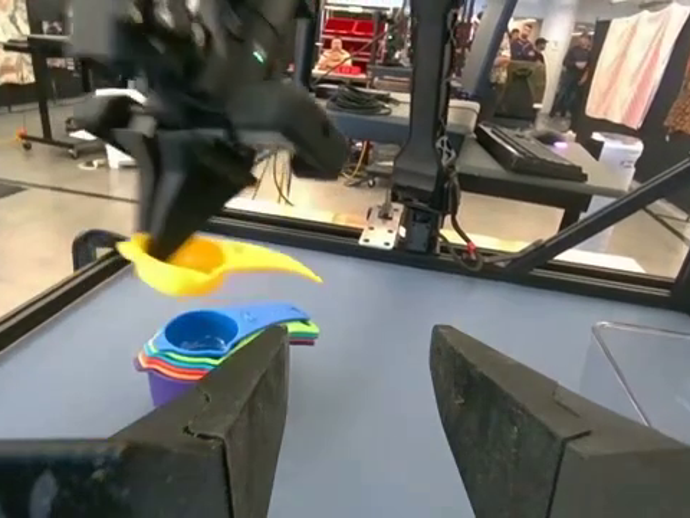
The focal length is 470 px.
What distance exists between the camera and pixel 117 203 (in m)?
3.06

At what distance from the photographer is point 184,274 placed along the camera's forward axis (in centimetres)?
22.5

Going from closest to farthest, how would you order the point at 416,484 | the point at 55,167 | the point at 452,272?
the point at 416,484 → the point at 452,272 → the point at 55,167

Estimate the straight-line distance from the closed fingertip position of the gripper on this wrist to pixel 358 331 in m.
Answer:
0.40

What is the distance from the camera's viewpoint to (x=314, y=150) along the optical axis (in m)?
0.23

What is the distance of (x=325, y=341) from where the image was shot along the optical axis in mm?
480

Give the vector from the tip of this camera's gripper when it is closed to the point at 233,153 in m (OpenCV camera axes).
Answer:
(-0.066, -0.079, 0.148)

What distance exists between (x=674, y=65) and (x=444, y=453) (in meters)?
4.62

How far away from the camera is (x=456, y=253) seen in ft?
2.23

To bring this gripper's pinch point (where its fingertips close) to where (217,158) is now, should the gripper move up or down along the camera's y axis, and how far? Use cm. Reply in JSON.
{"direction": "up", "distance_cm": 7.5}

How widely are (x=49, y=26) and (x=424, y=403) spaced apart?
17.300ft

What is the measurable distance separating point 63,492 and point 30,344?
18.52 inches

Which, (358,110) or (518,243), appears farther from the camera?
(358,110)

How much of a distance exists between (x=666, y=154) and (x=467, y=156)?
366.4 centimetres

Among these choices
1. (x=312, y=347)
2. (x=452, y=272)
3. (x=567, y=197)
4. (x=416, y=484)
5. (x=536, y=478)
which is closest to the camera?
(x=536, y=478)

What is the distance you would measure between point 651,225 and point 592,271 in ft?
12.32

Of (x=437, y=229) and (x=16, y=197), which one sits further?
(x=16, y=197)

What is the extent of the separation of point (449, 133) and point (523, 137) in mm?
273

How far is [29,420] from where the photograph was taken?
1.103ft

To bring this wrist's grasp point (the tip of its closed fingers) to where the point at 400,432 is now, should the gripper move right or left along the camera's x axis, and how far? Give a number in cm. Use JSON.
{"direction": "right", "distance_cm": 4.1}

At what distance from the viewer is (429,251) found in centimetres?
67.6

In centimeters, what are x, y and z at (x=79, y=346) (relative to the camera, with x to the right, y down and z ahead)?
(-25.1, 8.2, 42.3)

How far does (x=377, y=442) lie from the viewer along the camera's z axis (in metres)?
0.37

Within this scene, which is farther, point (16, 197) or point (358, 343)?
point (16, 197)

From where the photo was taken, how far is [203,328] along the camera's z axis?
378 mm

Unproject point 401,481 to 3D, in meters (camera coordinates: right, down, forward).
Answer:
(0.041, 0.160, 0.336)

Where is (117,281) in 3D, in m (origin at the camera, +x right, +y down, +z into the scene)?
(-0.271, 0.026, 0.537)
